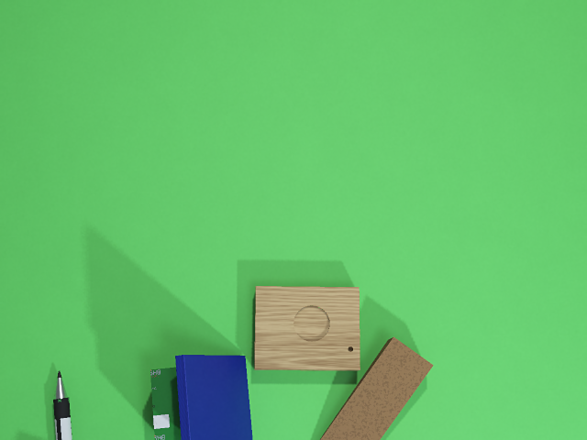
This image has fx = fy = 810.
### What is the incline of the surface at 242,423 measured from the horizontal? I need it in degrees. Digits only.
64

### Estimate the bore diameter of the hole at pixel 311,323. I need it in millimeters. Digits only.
37

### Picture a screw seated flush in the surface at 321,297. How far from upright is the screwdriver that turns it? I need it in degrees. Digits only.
0

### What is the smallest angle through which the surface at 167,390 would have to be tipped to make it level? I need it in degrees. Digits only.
0

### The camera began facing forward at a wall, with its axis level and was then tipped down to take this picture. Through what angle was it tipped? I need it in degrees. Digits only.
77

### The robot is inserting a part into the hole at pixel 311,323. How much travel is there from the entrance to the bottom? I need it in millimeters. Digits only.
4

